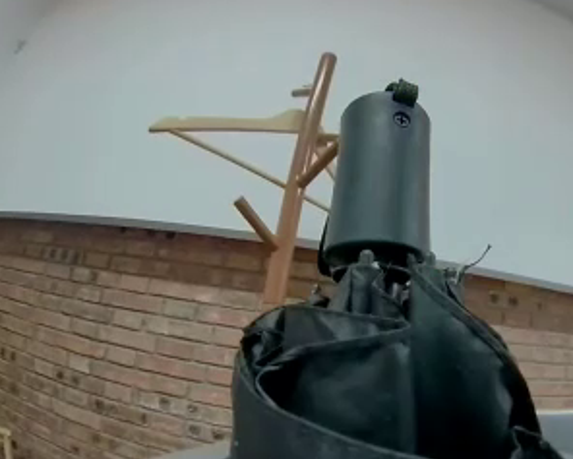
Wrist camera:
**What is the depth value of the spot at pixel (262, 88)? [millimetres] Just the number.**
979

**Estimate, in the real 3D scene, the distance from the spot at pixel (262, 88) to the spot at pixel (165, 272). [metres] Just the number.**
0.662

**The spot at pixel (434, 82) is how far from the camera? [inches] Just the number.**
36.6

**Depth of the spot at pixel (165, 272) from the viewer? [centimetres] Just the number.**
93.8

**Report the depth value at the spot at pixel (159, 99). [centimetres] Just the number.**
102.2

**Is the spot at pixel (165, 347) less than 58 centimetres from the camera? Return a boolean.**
false

